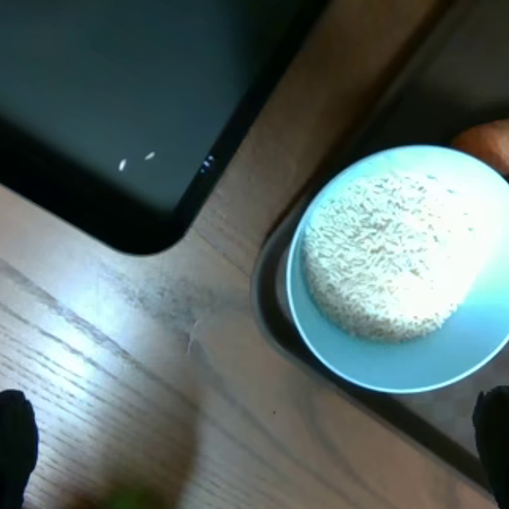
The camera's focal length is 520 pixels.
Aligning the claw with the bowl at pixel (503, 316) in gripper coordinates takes 12.5 centimetres to the right and 7.6 centimetres down.
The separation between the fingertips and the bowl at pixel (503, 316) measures 20.3 centimetres.
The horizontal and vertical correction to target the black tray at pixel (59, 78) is 9.7 centimetres to the left and 2.9 centimetres up.
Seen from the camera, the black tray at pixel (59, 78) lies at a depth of 25.9 centimetres.
